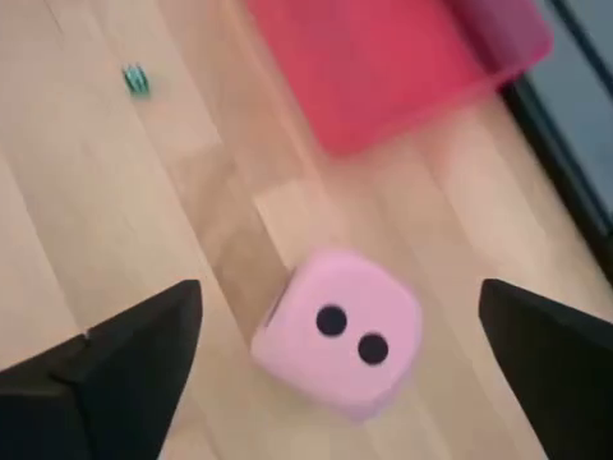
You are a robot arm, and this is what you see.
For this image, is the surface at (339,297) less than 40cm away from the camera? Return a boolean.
true

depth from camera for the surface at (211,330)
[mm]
282mm, roughly.

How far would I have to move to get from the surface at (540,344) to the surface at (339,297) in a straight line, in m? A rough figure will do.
Best guess: 0.14m.

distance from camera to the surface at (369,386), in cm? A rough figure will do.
I'd say 22cm.

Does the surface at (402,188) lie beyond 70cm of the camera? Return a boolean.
false

